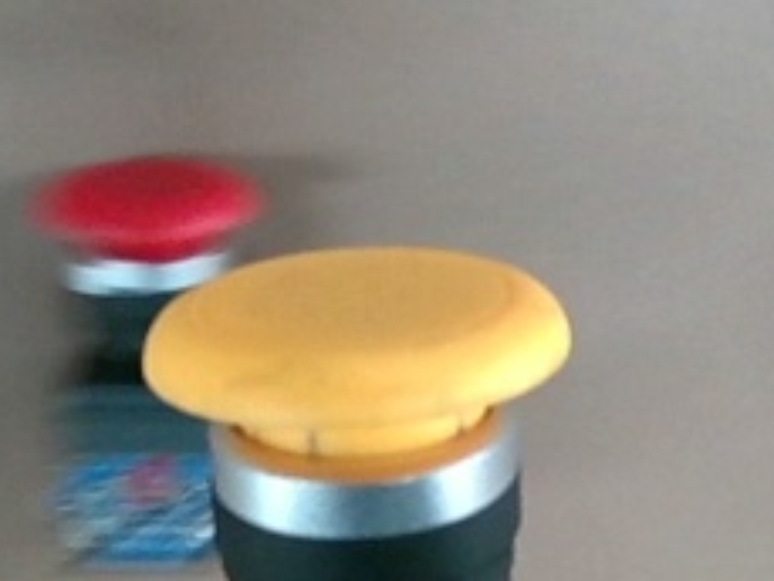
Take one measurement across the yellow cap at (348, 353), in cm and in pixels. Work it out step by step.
Actual size ≈ 4.0 cm
Endpoints: (146, 367), (571, 339)
Apparent size = √((571 - 146)² + (367 - 339)²) = 426 px
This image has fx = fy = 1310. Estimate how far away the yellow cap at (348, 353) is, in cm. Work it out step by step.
Depth = focal length × actual size / apparent size = 1310 × 4.0 / 426 = 12.3 cm
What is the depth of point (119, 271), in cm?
25.2
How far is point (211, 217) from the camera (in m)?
0.253
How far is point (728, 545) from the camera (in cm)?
31.0
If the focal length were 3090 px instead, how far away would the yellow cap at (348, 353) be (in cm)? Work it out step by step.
Depth = focal length × actual size / apparent size = 3090 × 4.0 / 426 = 29.0 cm
